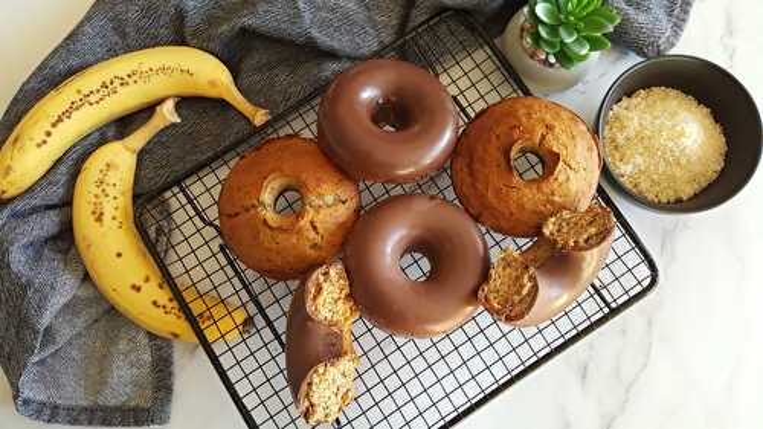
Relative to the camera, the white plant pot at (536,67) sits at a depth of 32.0 inches.
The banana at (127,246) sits 31.2 inches from the camera.
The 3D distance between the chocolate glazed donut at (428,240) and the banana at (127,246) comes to 6.8 inches.
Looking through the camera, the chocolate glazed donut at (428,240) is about 29.5 inches away.
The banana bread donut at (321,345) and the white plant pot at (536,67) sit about 8.4 inches from each other.
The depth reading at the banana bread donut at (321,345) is 28.6 inches.
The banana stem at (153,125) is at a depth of 31.8 inches.
